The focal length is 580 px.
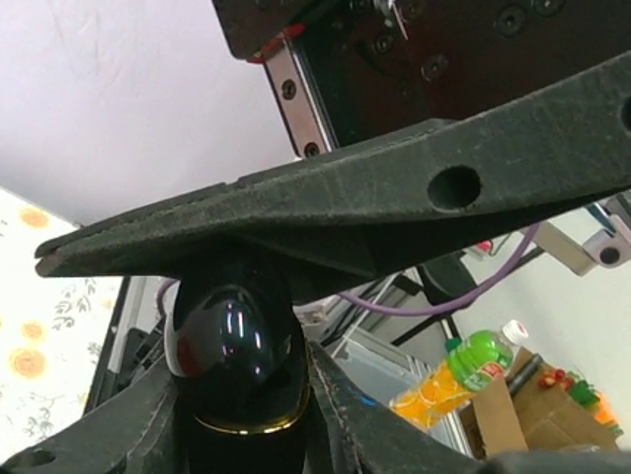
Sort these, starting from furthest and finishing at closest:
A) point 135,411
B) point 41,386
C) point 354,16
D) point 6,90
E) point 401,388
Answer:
1. point 401,388
2. point 6,90
3. point 41,386
4. point 354,16
5. point 135,411

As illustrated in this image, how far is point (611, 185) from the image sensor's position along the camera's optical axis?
0.345 feet

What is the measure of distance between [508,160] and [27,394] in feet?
1.633

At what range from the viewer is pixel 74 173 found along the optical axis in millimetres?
709

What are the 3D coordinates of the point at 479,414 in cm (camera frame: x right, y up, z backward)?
(60.1, -65.7, -214.8)

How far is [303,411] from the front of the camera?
0.106 m

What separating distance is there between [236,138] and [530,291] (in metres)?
2.358

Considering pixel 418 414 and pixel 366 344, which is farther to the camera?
pixel 366 344

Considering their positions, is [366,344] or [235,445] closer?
[235,445]

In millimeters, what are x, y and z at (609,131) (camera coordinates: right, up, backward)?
(50, 18, -104)

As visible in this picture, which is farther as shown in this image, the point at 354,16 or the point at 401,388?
the point at 401,388

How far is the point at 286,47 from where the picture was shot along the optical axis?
17.1 cm

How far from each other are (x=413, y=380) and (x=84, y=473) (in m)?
0.925

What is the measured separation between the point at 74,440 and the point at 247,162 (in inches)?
26.22

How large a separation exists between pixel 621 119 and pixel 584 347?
8.506ft

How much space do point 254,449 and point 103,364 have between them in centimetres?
51.3

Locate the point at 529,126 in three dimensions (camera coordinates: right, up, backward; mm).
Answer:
(37, 19, -108)

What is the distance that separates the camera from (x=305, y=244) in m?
0.131

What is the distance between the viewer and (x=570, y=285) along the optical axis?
103.46 inches

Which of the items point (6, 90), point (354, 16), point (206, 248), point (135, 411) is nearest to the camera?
point (135, 411)

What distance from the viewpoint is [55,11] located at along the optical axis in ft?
1.992

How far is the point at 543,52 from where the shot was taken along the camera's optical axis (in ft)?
0.407

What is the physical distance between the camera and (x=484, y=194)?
109mm
